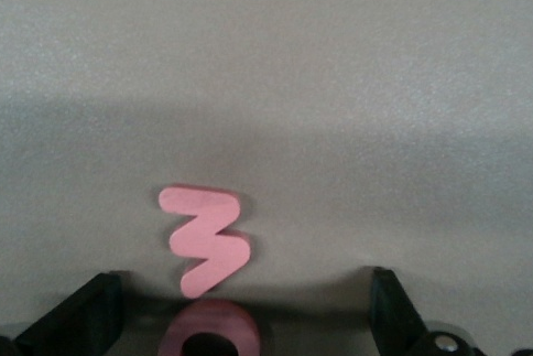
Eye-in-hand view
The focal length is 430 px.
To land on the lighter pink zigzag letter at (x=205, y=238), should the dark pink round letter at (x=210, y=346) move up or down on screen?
up

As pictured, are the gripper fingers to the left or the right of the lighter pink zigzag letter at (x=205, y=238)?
right

